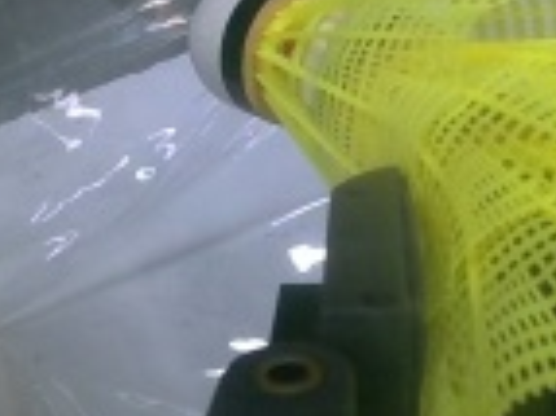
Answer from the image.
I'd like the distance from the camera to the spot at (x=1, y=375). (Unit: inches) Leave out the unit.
10.8
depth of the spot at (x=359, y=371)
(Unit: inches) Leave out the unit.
3.1
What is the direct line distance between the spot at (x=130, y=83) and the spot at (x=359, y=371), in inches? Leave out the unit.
10.8
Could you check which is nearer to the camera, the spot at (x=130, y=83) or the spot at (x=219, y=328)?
spot at (x=219, y=328)
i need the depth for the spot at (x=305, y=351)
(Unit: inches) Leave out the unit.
2.9
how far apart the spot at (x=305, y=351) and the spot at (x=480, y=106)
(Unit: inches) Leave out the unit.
2.1
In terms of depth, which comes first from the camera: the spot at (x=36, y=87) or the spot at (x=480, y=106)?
spot at (x=480, y=106)
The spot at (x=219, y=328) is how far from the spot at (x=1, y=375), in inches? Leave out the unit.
2.7
